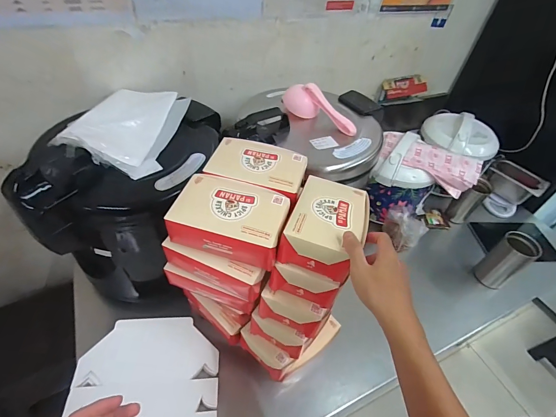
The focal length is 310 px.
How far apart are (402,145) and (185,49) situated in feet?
2.145

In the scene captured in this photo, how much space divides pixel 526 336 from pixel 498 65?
53.98 inches

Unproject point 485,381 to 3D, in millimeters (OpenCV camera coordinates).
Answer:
(993, 827, 1485)

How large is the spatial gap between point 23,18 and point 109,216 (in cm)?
42.4

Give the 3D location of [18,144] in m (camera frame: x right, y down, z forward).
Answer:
(-0.636, -0.157, 0.761)

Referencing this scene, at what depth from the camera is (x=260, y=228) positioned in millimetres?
471

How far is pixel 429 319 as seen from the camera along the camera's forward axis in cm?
95.6

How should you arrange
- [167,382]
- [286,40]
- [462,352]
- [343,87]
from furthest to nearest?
[462,352] > [343,87] > [286,40] > [167,382]

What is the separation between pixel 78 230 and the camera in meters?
0.619

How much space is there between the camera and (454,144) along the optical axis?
100.9 centimetres

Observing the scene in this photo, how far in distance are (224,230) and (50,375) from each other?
932 millimetres

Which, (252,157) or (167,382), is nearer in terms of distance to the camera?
(252,157)

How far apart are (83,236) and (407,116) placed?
4.234 feet

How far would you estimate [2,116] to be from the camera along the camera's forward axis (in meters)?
0.722

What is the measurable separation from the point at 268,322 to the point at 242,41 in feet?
2.332

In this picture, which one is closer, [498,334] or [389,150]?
[389,150]

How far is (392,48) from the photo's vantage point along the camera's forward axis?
1.055 meters

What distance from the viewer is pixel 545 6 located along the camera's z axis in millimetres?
971

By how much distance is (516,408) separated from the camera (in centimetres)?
139.9

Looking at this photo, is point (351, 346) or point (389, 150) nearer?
point (351, 346)

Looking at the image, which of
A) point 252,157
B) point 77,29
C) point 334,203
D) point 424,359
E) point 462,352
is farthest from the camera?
point 462,352

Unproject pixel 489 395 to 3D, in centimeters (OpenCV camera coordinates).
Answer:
(99.2, 87.8, 146.0)

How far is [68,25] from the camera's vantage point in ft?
2.124
